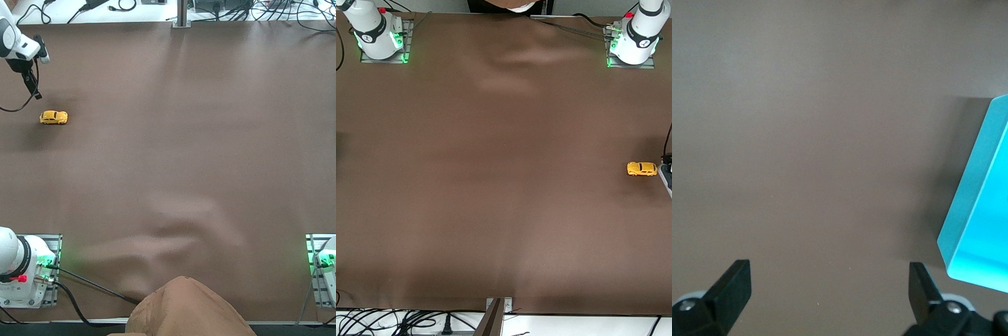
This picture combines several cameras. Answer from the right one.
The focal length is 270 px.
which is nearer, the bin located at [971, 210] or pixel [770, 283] The bin located at [971, 210]
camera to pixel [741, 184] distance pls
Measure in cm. About 54.0 cm
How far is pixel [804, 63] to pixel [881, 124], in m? About 0.177 m
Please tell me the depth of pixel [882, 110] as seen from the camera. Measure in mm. About 496 mm
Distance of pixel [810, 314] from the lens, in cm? About 58.9 cm
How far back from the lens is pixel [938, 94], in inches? About 19.1 in
